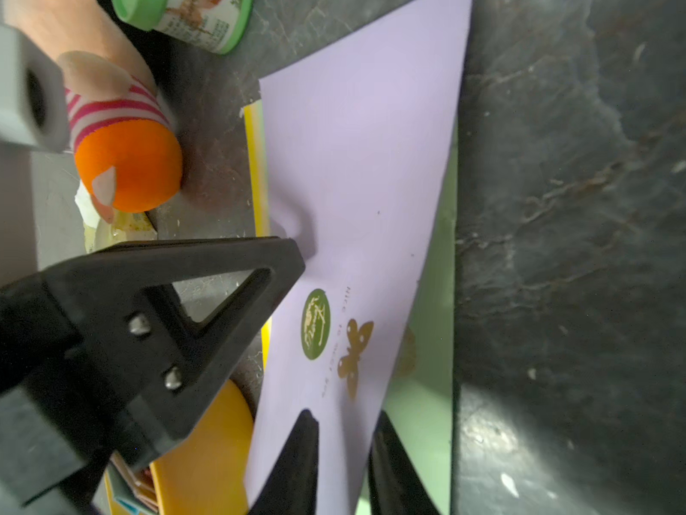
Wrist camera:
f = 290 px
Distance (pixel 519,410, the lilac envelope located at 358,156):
101mm
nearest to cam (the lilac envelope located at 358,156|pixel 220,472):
the lilac envelope located at 358,156
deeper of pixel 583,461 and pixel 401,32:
pixel 401,32
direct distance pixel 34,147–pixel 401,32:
131mm
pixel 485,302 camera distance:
94mm
